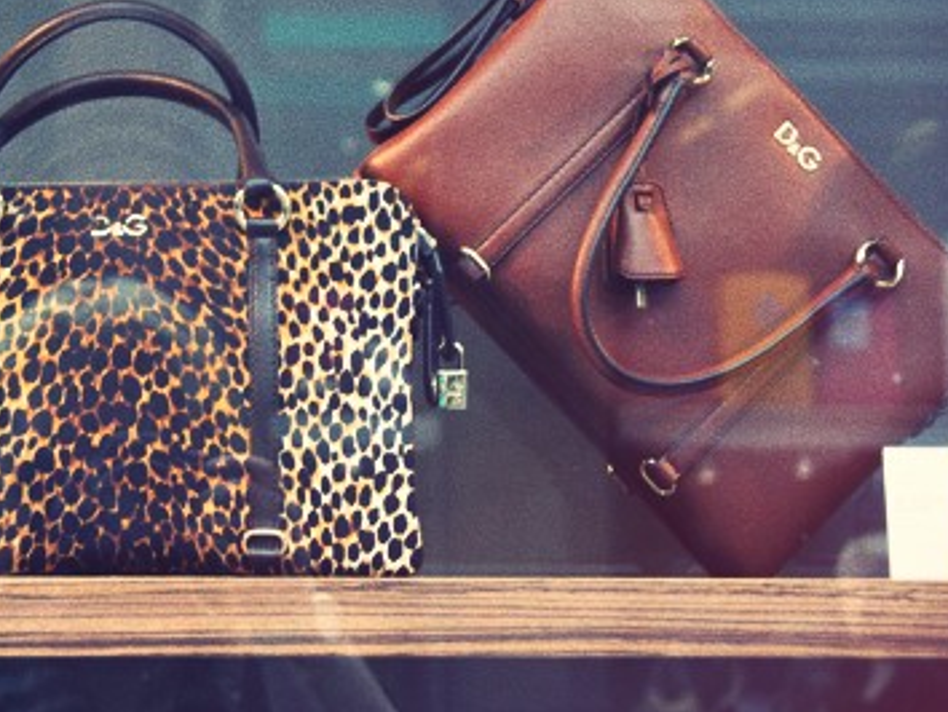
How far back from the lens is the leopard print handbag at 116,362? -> From the viewpoint of this photo, the leopard print handbag at 116,362 is 1.37 m away.
